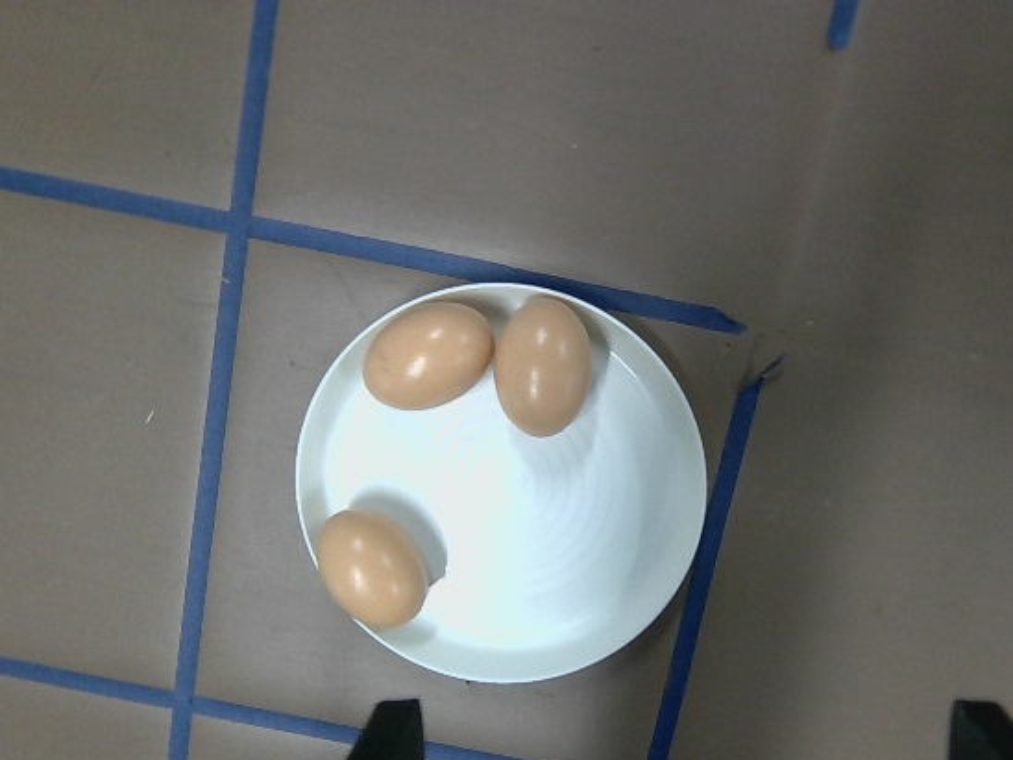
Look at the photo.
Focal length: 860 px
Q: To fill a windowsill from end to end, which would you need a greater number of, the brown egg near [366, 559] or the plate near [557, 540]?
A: The brown egg
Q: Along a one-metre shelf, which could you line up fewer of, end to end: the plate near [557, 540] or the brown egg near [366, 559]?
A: The plate
